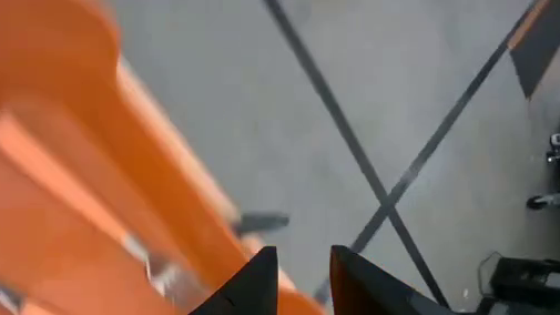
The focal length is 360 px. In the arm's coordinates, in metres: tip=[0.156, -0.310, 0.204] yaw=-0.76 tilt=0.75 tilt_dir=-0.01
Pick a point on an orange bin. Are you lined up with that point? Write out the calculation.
Orange bin: pixel (50, 158)
Spot straight below the gripper: (137, 247)
Gap right in the image: about -0.061 m
Gap up in the image: about 0.060 m
Image right, in the arm's axes = (cos(yaw), sin(yaw)) = (cos(-0.76), sin(-0.76)) = (0.725, -0.689)
Image up, in the arm's axes = (-sin(yaw), cos(yaw)) = (0.689, 0.725)
Move = gap right * image right + gap up * image up = -0.061 * (0.725, -0.689) + 0.060 * (0.689, 0.725) = (-0.003, 0.086) m
Goal = tip + move = (0.156, -0.310) + (-0.003, 0.086) = (0.153, -0.224) m
Distance to move = sqrt((-0.003)^2 + 0.086^2) = 0.086 m
Lined up (within 0.02 m)? 0.086 >= 0.02, so no
